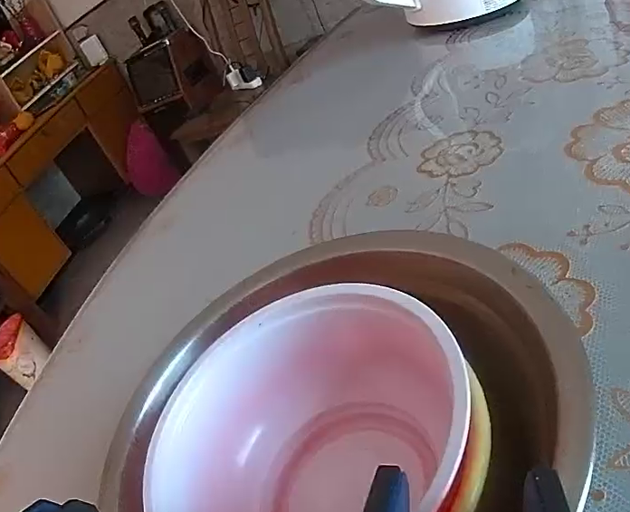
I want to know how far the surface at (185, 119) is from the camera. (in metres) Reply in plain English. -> The camera sees the surface at (185, 119) at a depth of 2.466m.
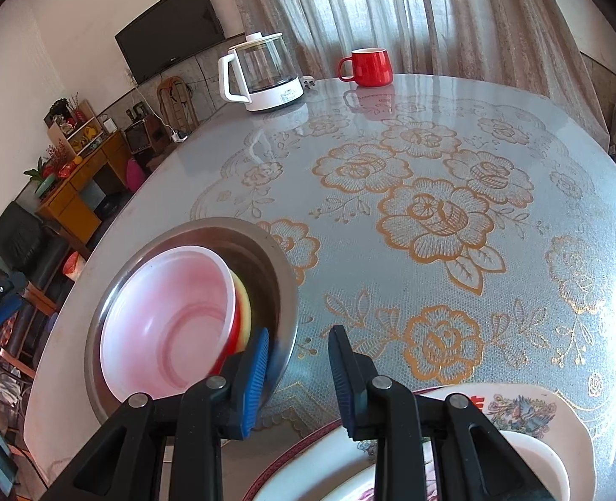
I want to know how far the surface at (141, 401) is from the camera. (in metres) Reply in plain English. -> The camera sees the surface at (141, 401) at a depth of 0.058m.
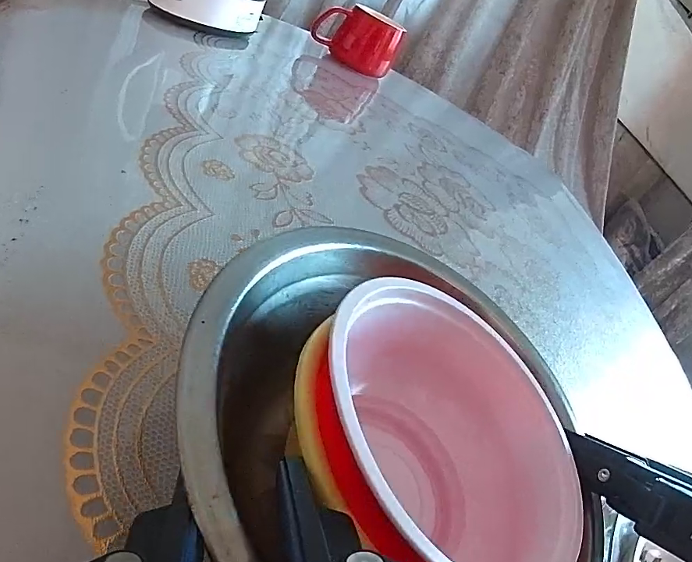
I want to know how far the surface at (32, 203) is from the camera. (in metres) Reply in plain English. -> The camera sees the surface at (32, 203) at a depth of 0.183m.
